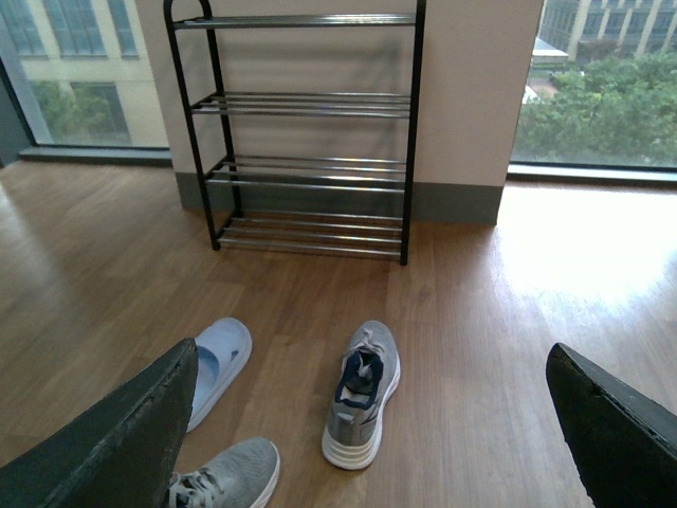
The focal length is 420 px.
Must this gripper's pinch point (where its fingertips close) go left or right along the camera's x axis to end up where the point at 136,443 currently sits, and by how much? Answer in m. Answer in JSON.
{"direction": "left", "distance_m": 0.043}

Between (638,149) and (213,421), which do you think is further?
(638,149)

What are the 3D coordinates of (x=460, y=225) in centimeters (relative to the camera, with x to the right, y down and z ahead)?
(35.3, -9.6, 122.1)

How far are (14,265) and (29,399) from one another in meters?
0.508

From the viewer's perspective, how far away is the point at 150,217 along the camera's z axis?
4.214ft

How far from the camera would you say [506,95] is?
101.3cm

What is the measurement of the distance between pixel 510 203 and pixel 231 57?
3.029ft

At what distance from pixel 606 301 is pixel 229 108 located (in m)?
1.010

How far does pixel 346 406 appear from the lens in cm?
61.3

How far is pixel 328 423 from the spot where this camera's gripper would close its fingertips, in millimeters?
582

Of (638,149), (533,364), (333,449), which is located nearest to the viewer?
(333,449)

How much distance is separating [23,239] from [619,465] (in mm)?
1450

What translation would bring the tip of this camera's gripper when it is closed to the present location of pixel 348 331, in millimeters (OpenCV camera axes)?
(12, 124, 751)

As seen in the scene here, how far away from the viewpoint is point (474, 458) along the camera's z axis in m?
0.629

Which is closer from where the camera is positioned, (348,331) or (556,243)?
(348,331)

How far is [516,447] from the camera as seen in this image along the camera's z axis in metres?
0.642

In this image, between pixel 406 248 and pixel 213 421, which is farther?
pixel 406 248

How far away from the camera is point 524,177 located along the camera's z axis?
1.500m

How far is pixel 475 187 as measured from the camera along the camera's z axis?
1.166m

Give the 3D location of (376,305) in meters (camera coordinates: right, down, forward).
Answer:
(0.081, 0.101, 0.920)

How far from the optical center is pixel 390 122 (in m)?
1.103

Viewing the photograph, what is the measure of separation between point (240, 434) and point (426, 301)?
475 millimetres

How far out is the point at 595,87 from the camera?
1.388 meters

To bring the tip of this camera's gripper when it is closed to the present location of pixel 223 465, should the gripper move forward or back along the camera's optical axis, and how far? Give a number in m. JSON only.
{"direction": "forward", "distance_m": 0.466}

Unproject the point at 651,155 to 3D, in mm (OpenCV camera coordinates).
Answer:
(1095, -365, 1463)

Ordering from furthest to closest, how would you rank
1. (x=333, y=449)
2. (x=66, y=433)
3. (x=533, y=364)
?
(x=533, y=364), (x=333, y=449), (x=66, y=433)

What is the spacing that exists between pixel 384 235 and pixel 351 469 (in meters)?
0.693
